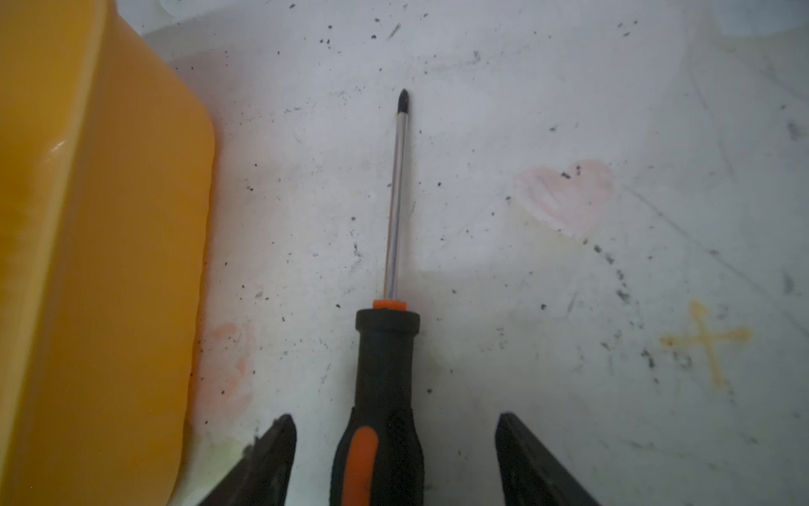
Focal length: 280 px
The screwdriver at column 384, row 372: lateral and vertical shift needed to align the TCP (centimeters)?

0.3 centimetres left, 1.3 centimetres up

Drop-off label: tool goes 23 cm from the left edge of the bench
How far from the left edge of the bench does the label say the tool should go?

23 cm

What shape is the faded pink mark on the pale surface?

A heart

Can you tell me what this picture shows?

A black and orange screwdriver lies on a scuffed, pale surface beside a yellow container, with two dark gripper tips at the bottom edge.

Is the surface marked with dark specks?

Yes, dark specks are scattered across it.

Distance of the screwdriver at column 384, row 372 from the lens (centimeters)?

9.7 centimetres

